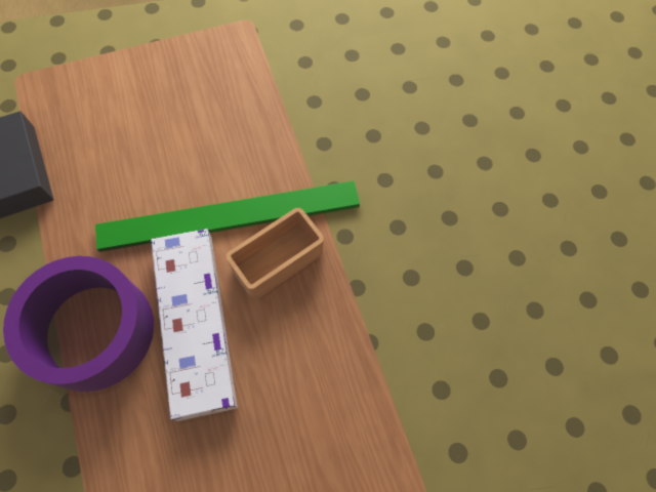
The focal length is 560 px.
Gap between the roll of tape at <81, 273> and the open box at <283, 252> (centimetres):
7.4 cm
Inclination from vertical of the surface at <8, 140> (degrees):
90°
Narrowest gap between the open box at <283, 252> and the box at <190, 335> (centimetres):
1.3 cm
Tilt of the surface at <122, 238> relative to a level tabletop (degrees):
1°
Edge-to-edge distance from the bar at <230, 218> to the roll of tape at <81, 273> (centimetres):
2.1 cm
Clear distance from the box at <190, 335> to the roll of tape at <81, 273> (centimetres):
1.0 cm
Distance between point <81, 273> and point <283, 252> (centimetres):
16.4 cm
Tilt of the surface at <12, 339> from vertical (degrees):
90°
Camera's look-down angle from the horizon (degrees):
69°
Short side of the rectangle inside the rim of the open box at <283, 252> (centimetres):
3.2 cm
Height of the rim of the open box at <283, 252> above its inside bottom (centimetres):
2.8 cm
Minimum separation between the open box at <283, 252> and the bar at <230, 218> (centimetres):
0.5 cm
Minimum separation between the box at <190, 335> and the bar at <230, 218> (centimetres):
0.5 cm
